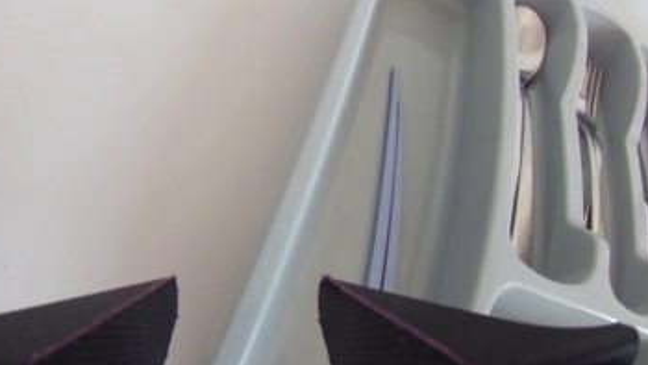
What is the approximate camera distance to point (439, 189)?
0.717 ft

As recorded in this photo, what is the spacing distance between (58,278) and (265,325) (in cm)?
10.4

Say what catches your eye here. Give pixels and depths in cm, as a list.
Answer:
- organizer (317, 180): 15.9 cm

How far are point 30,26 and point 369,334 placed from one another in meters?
0.286

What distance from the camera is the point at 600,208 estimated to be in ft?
0.770

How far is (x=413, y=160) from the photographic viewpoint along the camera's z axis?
226 millimetres

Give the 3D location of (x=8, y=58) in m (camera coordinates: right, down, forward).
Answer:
(-0.202, -0.083, 0.209)

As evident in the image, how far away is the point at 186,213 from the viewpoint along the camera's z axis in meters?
0.190

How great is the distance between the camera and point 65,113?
200mm

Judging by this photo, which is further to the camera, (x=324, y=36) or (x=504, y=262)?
(x=324, y=36)

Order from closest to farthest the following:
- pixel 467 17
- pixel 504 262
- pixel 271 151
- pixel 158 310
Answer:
pixel 158 310 → pixel 504 262 → pixel 271 151 → pixel 467 17

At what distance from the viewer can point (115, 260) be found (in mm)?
173

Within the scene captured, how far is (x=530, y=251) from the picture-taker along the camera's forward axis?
0.705 ft

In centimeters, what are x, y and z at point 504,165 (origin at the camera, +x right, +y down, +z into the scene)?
(8.1, -0.7, 17.5)

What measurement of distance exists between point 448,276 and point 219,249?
0.340 feet

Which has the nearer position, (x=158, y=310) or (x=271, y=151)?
(x=158, y=310)

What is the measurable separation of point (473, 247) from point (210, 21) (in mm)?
204

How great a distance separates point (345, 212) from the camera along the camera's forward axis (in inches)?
8.04
